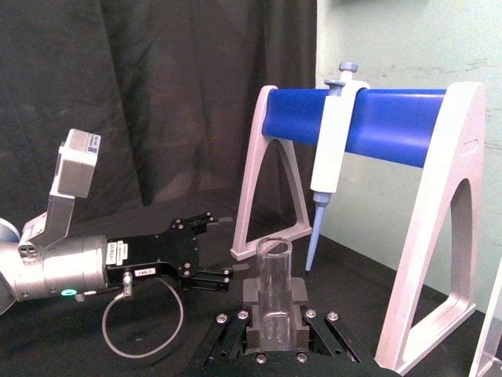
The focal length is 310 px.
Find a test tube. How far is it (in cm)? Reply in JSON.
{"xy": [272, 249], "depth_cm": 14.3}
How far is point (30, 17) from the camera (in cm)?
53.5
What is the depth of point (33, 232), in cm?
27.5
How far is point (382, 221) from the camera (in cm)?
81.9
